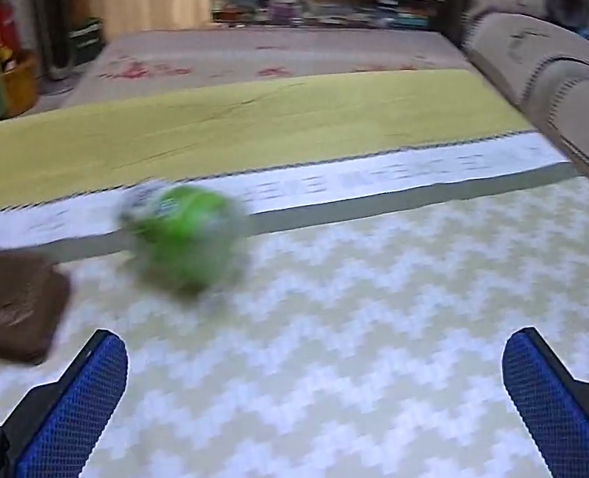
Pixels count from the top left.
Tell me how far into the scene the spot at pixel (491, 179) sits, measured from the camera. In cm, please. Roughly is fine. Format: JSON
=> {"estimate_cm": 37}
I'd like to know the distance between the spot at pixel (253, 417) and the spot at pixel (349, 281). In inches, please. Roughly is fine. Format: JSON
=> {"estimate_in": 4}
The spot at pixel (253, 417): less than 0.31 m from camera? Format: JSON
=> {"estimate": true}
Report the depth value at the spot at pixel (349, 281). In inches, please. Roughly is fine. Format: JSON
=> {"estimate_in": 11}
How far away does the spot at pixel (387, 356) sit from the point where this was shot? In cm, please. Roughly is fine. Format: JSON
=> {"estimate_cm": 24}
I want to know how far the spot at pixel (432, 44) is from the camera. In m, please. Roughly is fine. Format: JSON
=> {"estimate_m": 2.15}
